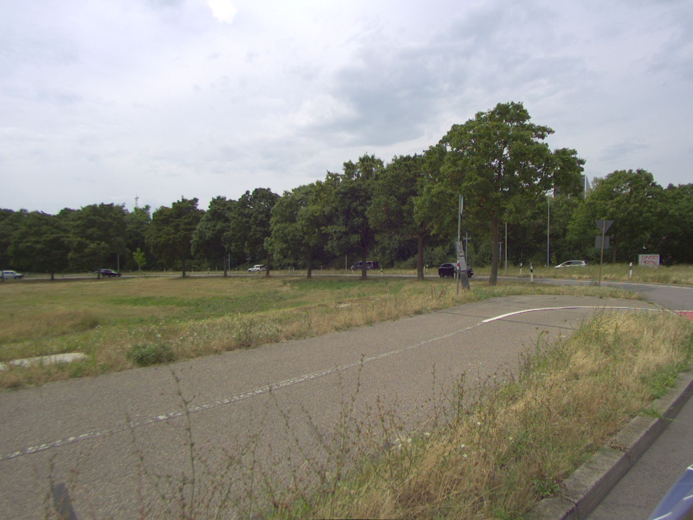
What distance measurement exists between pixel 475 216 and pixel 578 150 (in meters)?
7.50

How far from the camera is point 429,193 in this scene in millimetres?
24760

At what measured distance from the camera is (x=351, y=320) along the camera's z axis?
8175mm

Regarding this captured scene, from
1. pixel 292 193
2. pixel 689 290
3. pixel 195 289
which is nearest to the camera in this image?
pixel 689 290

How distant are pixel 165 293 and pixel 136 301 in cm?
510

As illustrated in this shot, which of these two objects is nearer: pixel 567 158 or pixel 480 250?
pixel 567 158

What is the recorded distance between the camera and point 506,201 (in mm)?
22508

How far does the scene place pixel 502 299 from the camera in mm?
14036

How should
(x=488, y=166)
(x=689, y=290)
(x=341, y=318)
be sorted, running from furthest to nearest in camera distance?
(x=488, y=166) > (x=689, y=290) > (x=341, y=318)

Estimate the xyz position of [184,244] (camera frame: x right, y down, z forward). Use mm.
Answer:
(-28531, -2712, 76643)

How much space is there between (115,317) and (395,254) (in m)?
49.3

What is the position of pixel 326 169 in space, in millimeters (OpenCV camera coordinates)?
(-2110, -9308, 45942)

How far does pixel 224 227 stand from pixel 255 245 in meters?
6.00

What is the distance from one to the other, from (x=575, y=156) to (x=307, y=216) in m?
27.3

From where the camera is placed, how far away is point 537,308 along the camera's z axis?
11695mm

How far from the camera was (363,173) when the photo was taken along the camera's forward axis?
1824 inches

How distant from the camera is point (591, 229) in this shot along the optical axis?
60.3 m

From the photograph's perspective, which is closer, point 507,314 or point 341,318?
point 341,318

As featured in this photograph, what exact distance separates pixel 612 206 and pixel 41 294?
8458 cm

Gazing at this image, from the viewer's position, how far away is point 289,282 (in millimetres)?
54108

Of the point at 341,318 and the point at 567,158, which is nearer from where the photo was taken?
the point at 341,318

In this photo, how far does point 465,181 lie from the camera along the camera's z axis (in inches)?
915

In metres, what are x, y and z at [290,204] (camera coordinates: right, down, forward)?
(-7.07, -6.80, 54.50)
